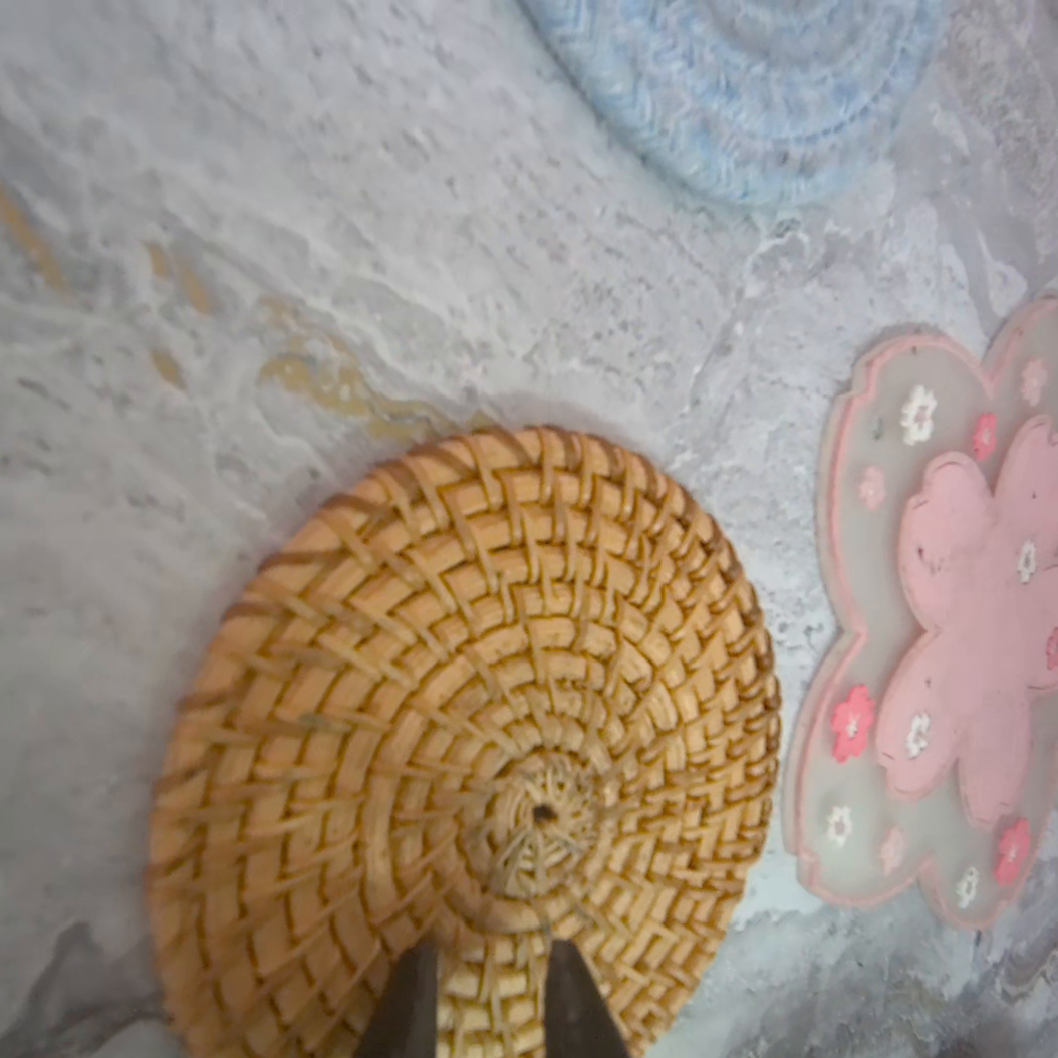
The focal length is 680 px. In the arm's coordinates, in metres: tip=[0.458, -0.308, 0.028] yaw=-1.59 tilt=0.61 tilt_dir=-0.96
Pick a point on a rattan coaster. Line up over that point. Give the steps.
Rattan coaster: at (476, 741)
Where the gripper would land: (459, 947)
Gap right in the picture ≈ 0.002 m
Gap up in the picture ≈ 0.030 m
Picture right, in the arm's axes = (cos(yaw), sin(yaw)) = (cos(-1.59), sin(-1.59)) = (-0.019, -1.000)
Picture up, in the arm's axes = (-sin(yaw), cos(yaw)) = (1.000, -0.019)
Move = gap right * picture right + gap up * picture up = 0.002 * (-0.019, -1.000) + 0.030 * (1.000, -0.019) = (0.030, -0.003) m
New position = tip + move = (0.458, -0.308) + (0.030, -0.003) = (0.488, -0.311) m
Distance to move = sqrt(0.030^2 + (-0.003)^2) = 0.030 m
Lined up before moving (within 0.02 m)? 0.030 >= 0.02, so no
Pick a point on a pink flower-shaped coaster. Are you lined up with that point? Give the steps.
Pink flower-shaped coaster: at (972, 548)
Where the gripper would land: (459, 947)
Gap right in the picture ≈ 0.139 m
Gap up in the picture ≈ 0.051 m
Picture right, in the arm's axes = (cos(yaw), sin(yaw)) = (cos(-1.59), sin(-1.59)) = (-0.019, -1.000)
Picture up, in the arm's axes = (-sin(yaw), cos(yaw)) = (1.000, -0.019)
Move = gap right * picture right + gap up * picture up = 0.139 * (-0.019, -1.000) + 0.051 * (1.000, -0.019) = (0.048, -0.140) m
New position = tip + move = (0.458, -0.308) + (0.048, -0.140) = (0.506, -0.448) m
Distance to move = sqrt(0.048^2 + (-0.140)^2) = 0.148 m
Lined up (within 0.02 m)? 0.148 >= 0.02, so no
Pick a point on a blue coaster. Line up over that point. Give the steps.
Blue coaster: at (757, 92)
Where the gripper would land: (459, 947)
Gap right in the picture ≈ 0.053 m
Gap up in the picture ≈ 0.123 m
Picture right, in the arm's axes = (cos(yaw), sin(yaw)) = (cos(-1.59), sin(-1.59)) = (-0.019, -1.000)
Picture up, in the arm's axes = (-sin(yaw), cos(yaw)) = (1.000, -0.019)
Move = gap right * picture right + gap up * picture up = 0.053 * (-0.019, -1.000) + 0.123 * (1.000, -0.019) = (0.122, -0.055) m
New position = tip + move = (0.458, -0.308) + (0.122, -0.055) = (0.580, -0.363) m
Distance to move = sqrt(0.122^2 + (-0.055)^2) = 0.134 m
Lined up before moving (within 0.02 m)? 0.134 >= 0.02, so no
